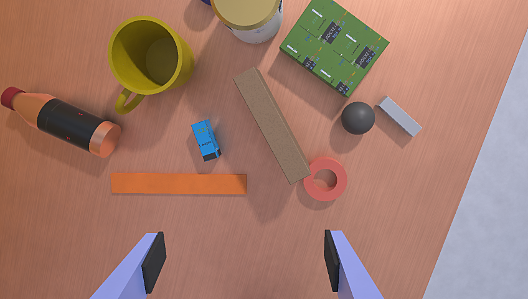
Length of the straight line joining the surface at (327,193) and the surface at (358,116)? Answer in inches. 4.4 inches
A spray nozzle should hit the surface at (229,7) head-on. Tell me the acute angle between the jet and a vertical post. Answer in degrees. 0°
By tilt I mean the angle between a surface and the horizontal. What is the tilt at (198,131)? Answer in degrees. 0°
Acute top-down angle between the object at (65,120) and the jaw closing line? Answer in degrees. 25°
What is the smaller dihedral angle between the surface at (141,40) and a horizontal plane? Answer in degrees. 84°
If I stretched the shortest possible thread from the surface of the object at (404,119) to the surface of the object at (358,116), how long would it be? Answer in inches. 0.4 inches
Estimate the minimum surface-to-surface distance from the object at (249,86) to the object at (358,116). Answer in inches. 2.5 inches
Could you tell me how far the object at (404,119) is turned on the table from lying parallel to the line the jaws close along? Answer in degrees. 42°
